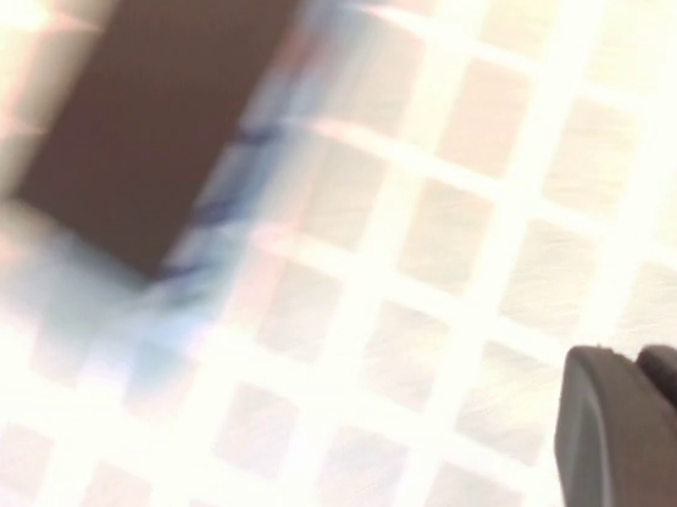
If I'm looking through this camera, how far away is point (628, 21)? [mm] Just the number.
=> 269
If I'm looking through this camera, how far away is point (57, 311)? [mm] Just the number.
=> 293
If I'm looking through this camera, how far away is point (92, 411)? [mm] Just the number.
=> 289
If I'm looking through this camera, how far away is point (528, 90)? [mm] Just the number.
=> 272
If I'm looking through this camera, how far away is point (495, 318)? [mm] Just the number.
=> 269
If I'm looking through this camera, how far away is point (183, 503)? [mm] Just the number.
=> 282
